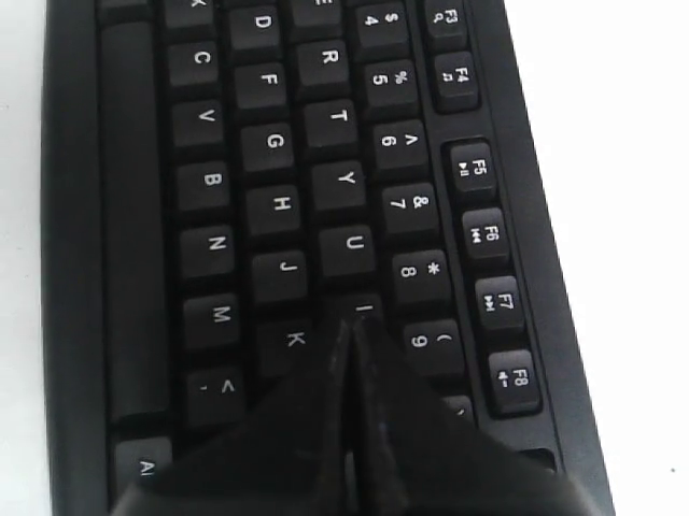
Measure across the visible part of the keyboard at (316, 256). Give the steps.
True size ≈ 14.4 cm
Edge pixels: (43, 258), (557, 256)
Size in pixels = √((557 - 43)² + (258 - 256)²) = 514 px
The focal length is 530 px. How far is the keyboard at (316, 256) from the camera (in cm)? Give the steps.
Depth = focal length × true size / size in pixels = 530 × 14.4 / 514 = 14.8 cm
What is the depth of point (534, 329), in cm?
14.1
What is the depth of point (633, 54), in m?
0.178
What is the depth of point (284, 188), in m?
0.149
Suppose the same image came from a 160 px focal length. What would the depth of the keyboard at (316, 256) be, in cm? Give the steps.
Depth = focal length × true size / size in pixels = 160 × 14.4 / 514 = 4.5 cm
